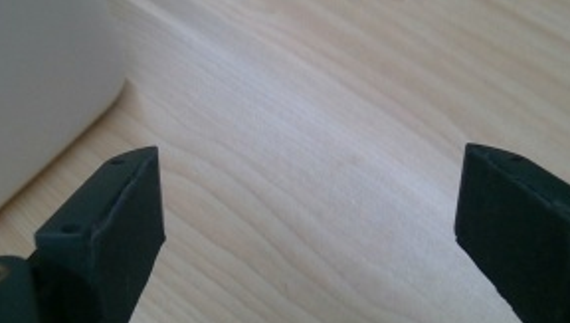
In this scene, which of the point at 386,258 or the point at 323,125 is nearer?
the point at 386,258

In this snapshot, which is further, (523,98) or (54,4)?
(523,98)

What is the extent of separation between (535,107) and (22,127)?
0.28 metres

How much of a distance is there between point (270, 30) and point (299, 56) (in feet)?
0.09

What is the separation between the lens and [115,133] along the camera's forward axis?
23.7 centimetres

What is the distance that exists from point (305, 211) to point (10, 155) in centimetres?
14.2

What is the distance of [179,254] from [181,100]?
0.09m

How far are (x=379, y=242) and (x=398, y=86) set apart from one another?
97mm

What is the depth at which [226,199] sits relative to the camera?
0.22 m

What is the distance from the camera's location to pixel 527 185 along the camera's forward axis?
0.08 meters

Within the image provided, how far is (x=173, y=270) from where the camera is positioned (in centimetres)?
20.8

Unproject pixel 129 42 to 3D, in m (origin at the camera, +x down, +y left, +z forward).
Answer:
(-0.075, 0.098, 0.264)

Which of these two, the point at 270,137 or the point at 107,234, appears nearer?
the point at 107,234

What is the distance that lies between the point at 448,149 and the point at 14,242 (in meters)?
0.23

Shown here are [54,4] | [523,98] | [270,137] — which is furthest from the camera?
[523,98]

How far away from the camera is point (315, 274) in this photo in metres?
0.21

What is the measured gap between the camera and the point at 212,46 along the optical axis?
266 mm

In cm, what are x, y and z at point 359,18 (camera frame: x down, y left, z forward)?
(-9.4, -4.9, 28.0)

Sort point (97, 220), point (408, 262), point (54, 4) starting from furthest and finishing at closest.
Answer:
point (408, 262)
point (54, 4)
point (97, 220)

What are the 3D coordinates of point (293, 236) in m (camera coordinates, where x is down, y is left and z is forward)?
(0.037, -0.004, 0.218)

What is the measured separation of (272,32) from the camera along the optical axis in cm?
27.2

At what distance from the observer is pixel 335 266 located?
0.698ft

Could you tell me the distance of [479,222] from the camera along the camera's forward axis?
0.308 ft
